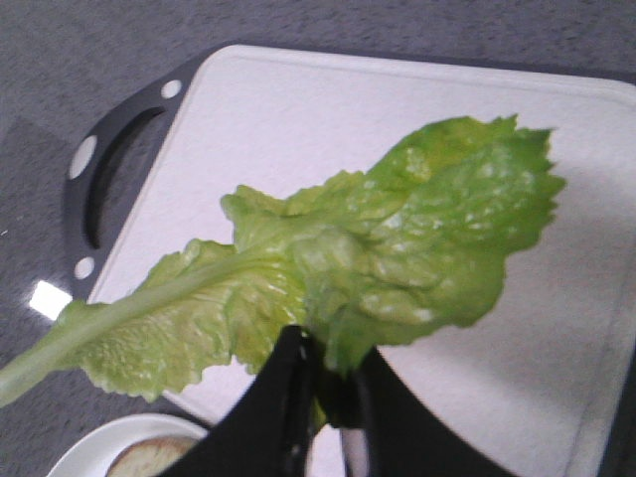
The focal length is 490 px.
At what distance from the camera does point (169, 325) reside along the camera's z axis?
0.463 ft

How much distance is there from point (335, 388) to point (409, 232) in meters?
0.038

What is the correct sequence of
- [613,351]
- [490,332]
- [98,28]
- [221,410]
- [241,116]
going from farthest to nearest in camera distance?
[98,28], [241,116], [221,410], [490,332], [613,351]

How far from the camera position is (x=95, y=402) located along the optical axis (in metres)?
0.309

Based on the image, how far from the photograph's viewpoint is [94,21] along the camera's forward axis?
17.82 inches

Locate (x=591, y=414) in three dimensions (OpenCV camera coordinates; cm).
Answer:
(10.9, 7.4, 19.4)

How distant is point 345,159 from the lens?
28.3cm

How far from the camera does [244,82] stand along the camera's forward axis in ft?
1.104

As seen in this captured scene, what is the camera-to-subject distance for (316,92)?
1.008 ft

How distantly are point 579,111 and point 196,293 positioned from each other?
0.657ft

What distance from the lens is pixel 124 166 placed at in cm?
36.6

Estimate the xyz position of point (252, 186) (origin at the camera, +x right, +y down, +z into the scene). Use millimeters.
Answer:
(-39, -25, 305)

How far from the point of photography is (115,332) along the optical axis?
0.469 ft

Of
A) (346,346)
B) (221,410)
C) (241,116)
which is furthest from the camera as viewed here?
(241,116)

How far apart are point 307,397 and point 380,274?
0.036 metres

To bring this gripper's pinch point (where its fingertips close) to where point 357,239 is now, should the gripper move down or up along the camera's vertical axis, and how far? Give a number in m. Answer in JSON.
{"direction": "up", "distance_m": 0.029}

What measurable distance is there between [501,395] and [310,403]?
159 millimetres

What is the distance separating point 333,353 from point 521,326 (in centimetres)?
14.7

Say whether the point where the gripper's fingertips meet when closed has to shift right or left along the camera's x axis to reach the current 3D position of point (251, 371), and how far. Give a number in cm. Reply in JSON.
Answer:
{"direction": "left", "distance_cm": 2.0}

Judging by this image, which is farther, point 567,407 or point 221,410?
point 221,410

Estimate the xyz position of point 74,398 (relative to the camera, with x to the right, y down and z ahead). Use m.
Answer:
(-0.155, 0.111, 0.317)

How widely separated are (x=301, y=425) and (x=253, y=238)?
71mm

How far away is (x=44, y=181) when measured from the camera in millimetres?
406

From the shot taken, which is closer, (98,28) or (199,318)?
(199,318)

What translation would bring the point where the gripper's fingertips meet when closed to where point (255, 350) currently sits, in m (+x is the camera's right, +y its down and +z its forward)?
(-0.019, 0.001, 0.013)

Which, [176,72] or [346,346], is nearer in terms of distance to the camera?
[346,346]

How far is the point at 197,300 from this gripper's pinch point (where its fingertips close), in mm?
44
